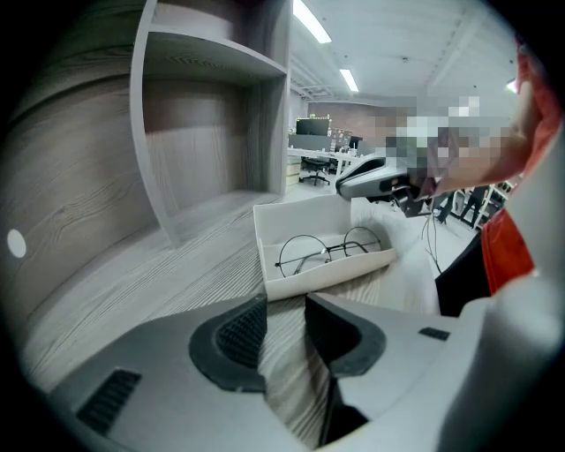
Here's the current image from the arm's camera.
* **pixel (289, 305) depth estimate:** 4 in
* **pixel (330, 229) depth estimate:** 7 in
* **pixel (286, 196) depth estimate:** 12 in
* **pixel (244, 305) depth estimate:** 3 in
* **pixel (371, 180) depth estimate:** 6 in
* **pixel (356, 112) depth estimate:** 107 in
